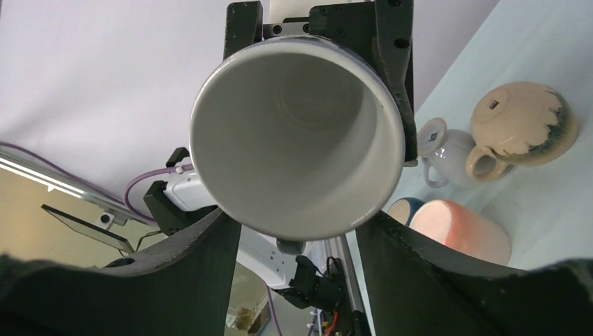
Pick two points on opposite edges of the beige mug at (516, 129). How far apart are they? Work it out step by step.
True size ≈ 10.3 cm
Opposite edges: (502, 85), (527, 165)
Apparent size = √((527 − 502)² + (165 − 85)²) = 84 px
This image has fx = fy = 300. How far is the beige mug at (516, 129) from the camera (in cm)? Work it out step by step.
Depth = focal length × true size ÷ apparent size = 300 × 10.3 ÷ 84 = 36.8 cm
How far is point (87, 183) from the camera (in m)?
0.862
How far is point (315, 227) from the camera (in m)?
0.106
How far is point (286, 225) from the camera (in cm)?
10.7
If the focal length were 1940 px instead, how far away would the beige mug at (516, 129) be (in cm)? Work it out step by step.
Depth = focal length × true size ÷ apparent size = 1940 × 10.3 ÷ 84 = 237.9 cm
